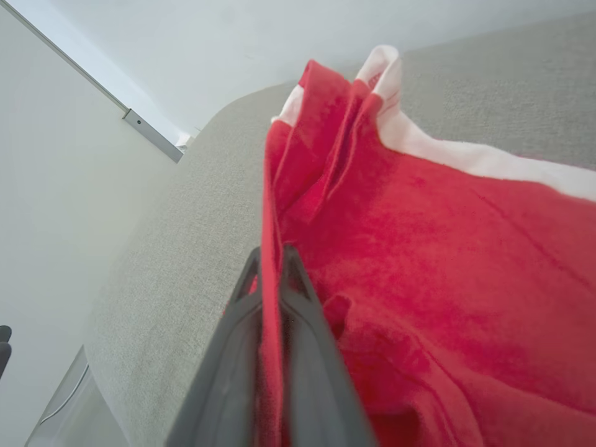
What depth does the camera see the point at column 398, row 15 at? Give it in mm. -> 428
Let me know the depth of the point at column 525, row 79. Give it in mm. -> 227
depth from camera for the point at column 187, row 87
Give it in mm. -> 757
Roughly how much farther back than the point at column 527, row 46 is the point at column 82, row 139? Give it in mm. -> 520
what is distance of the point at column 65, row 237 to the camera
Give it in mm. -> 741
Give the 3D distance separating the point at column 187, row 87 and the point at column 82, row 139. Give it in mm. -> 311
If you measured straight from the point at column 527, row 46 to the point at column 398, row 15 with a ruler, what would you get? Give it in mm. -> 229
